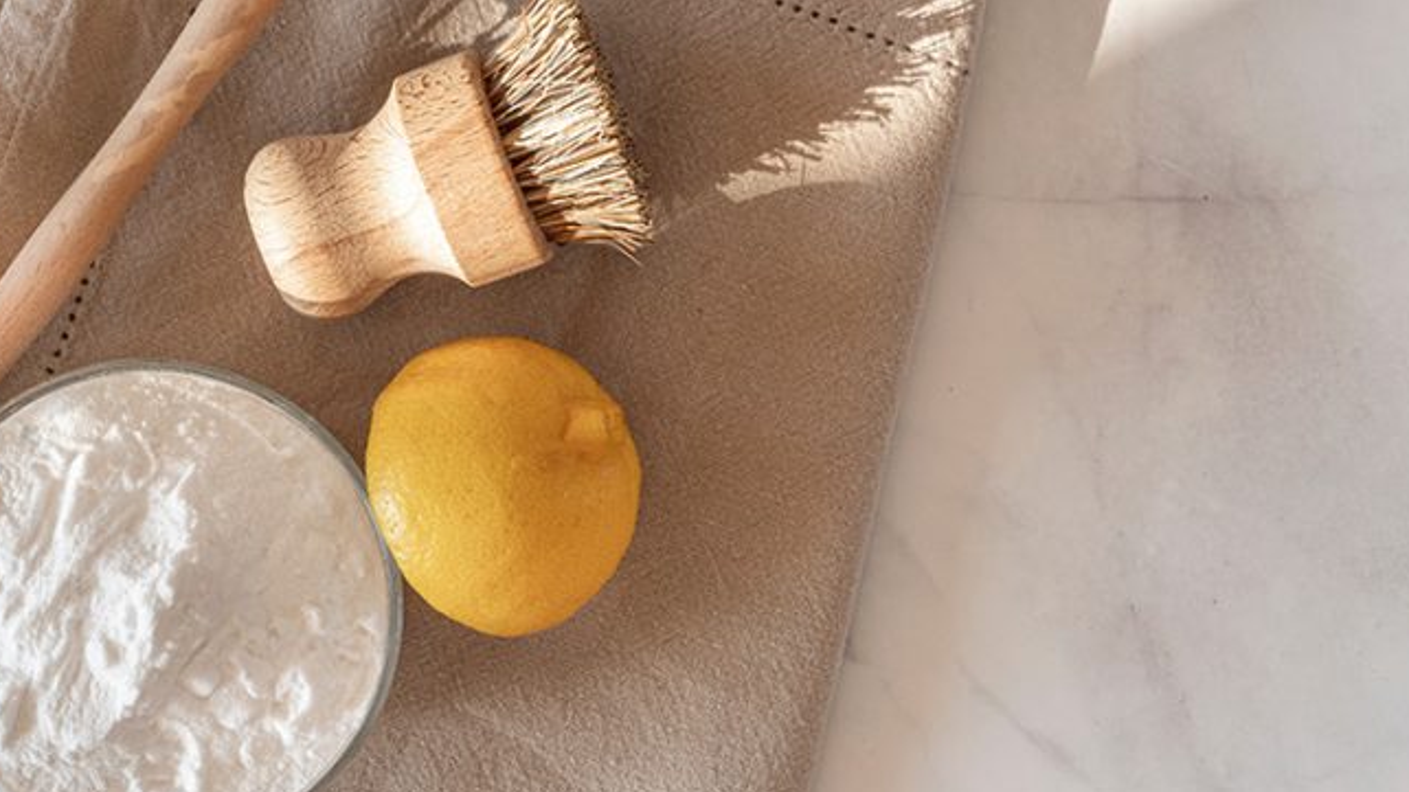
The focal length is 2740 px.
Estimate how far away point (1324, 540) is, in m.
0.638
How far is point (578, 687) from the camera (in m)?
0.623
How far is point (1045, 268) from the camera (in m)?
0.639
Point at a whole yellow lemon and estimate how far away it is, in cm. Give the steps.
Location: (503, 483)
Endpoints: (451, 341), (551, 624)
Span in pixels = sqrt((551 - 451)**2 + (624 - 341)**2) = 300 px
Physical span ~ 6.3 cm
Distance from the camera = focal length * physical span / span in pixels = 2740 * 6.3 / 300 = 57.5 cm
